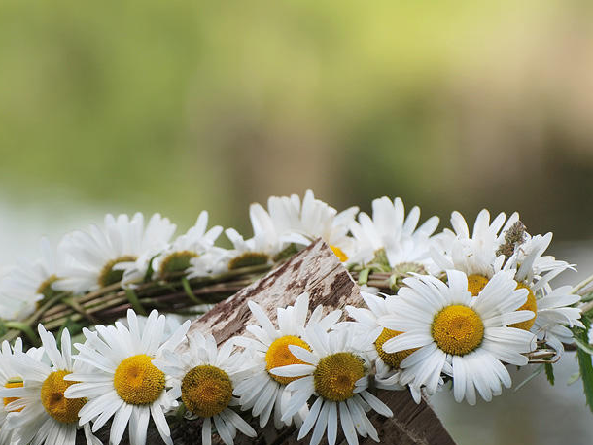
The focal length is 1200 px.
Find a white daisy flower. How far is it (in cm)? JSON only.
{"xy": [460, 332], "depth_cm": 34.1}
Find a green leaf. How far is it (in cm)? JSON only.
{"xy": [586, 365], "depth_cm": 36.6}
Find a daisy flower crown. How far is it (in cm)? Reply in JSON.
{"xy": [282, 366], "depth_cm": 34.8}
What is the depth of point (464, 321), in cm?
34.1
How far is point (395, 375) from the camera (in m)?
0.345
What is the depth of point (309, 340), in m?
0.346
